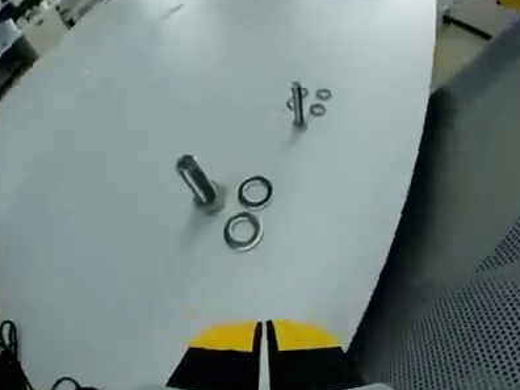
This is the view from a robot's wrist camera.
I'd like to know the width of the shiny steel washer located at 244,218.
34 millimeters
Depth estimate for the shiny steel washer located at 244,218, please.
257 millimeters
